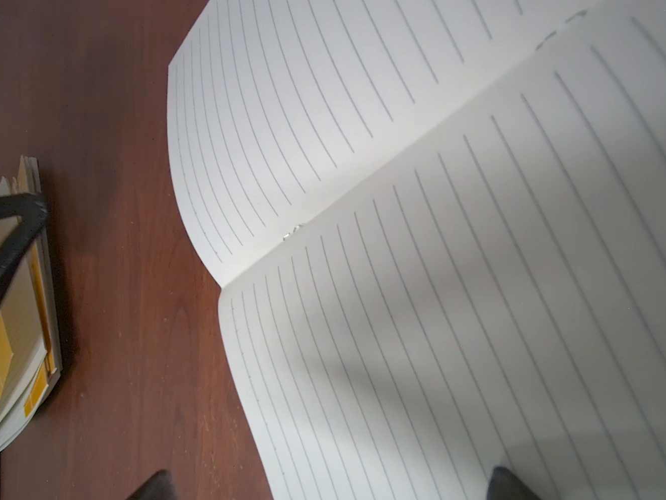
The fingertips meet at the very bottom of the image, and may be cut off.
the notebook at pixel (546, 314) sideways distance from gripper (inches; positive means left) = -2.1
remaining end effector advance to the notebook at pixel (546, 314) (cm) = 1.5
